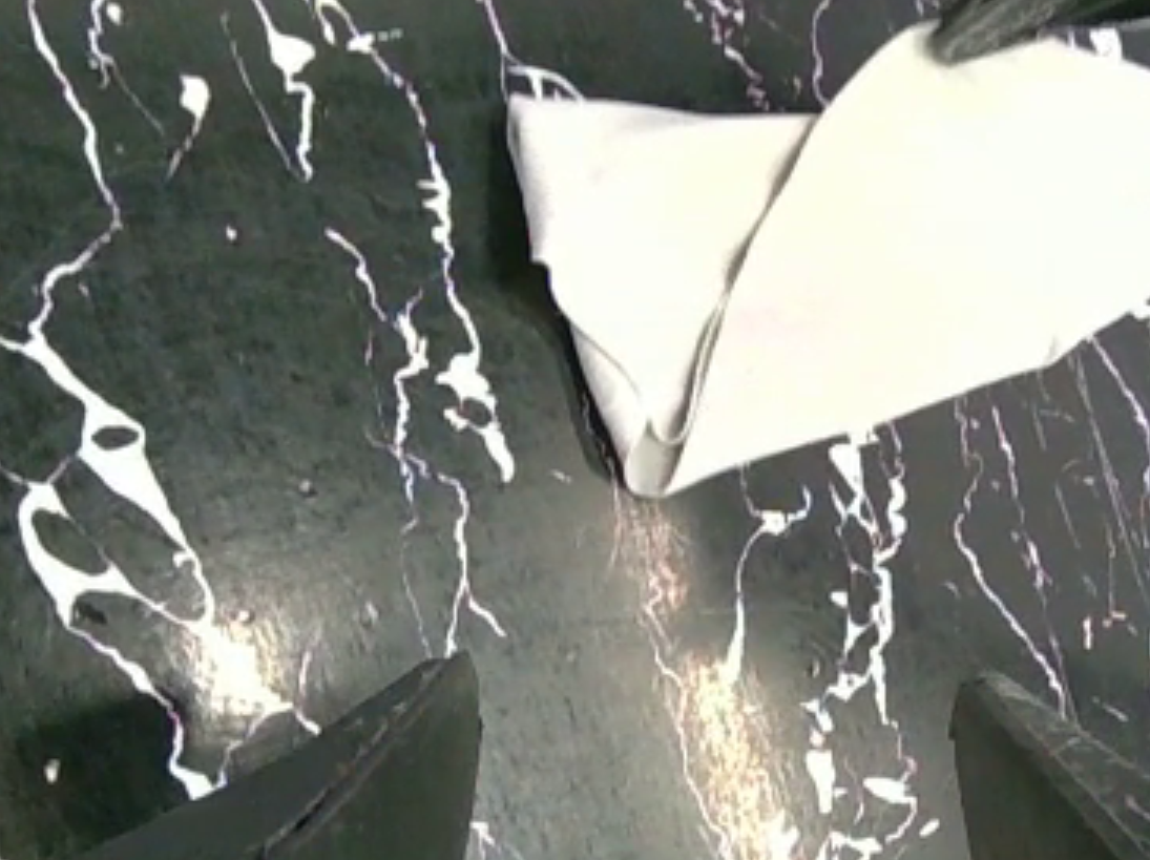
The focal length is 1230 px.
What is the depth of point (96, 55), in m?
0.216
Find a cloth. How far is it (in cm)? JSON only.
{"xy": [773, 285], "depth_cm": 28.8}
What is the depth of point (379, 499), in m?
0.237
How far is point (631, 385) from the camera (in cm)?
26.1
